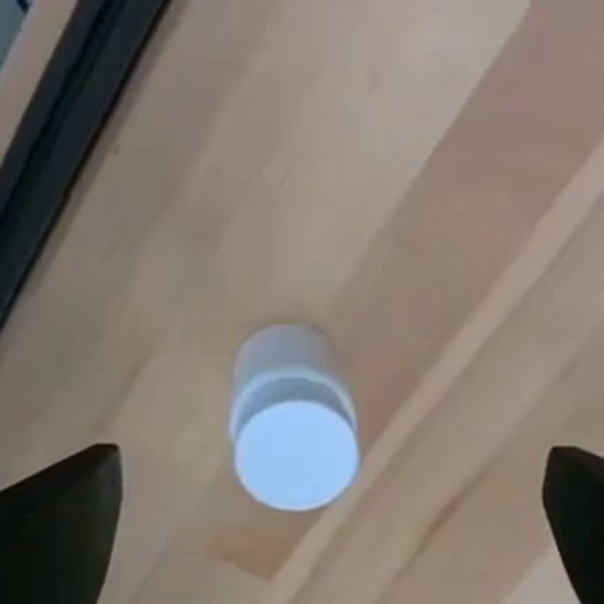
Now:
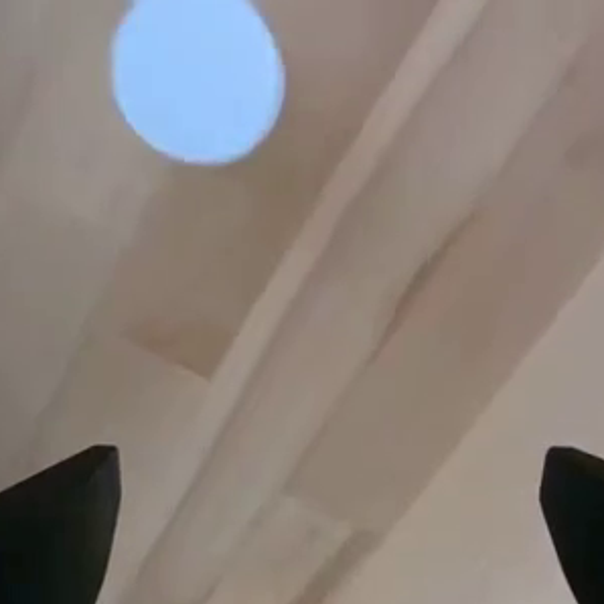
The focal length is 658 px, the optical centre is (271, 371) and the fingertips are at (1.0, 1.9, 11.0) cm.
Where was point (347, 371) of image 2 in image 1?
[385, 577]
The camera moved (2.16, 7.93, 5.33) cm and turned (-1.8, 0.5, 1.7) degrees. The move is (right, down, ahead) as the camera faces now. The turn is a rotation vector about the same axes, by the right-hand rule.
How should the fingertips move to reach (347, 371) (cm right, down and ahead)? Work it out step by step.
Same point in image 1: (385, 577)
Lens distortion: small
With the camera's turn undone = (385, 577) rotated by (1.8, -0.5, -1.7) degrees = (384, 551)
Parallax in y = 551 − 371 = 180 px
Pixels from centre = 551 − 371 = 180 px
Depth = (focal length × move down − pixels from centre × move ahead) ÷ parallax = (658 × 7.93 − 180 × 5.33) ÷ 180 = (5217.94 − 959.4) ÷ 180 = 4258.54 ÷ 180 = 23.7 cm
Right of the camera = (x − centre x) × depth ÷ focal length = (347 − 271) × 23.7 ÷ 658 = 2.7 cm
Down from the camera = (y − centre y) × depth ÷ focal length = (371 − 371) × 23.7 ÷ 658 = 0.0 cm
Offset = (right, down, depth) − fingertips = (2.7, 0.0, 23.7) − (1.0, 1.9, 11.0) = (1.7, -1.9, 12.7) cm
Is that point where the fingertips would close? no
